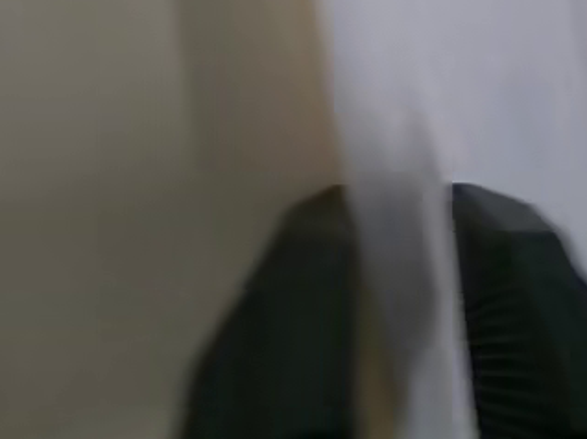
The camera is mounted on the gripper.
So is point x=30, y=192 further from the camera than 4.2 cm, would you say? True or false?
true
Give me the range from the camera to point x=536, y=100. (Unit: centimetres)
about 12.3 cm
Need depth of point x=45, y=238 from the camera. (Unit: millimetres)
about 89 mm
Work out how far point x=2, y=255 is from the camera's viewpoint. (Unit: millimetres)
about 86 mm
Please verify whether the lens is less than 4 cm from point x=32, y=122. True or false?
false
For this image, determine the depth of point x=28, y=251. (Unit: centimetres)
about 8.8 cm
